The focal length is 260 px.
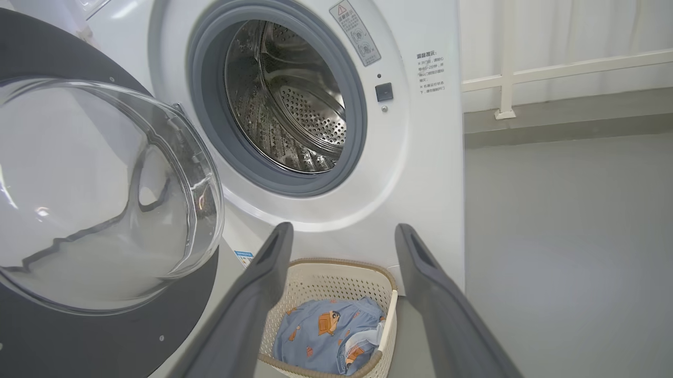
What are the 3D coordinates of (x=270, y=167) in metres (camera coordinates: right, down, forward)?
(-0.143, -0.091, 0.575)

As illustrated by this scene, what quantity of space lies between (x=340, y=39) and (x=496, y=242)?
609 millimetres

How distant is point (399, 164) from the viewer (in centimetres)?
39.8

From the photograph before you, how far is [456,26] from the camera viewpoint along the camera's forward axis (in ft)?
0.889

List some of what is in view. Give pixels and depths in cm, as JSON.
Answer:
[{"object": "basket", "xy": [336, 268], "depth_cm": 57.9}]

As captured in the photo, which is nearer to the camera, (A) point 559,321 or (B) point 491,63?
(A) point 559,321

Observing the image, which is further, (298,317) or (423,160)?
(298,317)

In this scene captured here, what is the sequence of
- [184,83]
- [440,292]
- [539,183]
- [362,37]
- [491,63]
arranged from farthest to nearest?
[491,63] > [539,183] > [184,83] > [362,37] > [440,292]

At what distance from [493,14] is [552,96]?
42.2cm

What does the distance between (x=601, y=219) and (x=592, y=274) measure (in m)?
0.193

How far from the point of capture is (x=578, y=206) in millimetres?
676

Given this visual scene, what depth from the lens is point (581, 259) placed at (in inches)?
21.82

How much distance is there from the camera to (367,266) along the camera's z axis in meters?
0.538

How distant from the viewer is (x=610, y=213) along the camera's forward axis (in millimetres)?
626

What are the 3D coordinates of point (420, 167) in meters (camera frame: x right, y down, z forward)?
(0.126, -0.059, 0.379)

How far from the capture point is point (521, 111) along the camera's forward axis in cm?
105.5

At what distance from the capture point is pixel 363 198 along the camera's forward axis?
0.471m

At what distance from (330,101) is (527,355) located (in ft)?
2.391
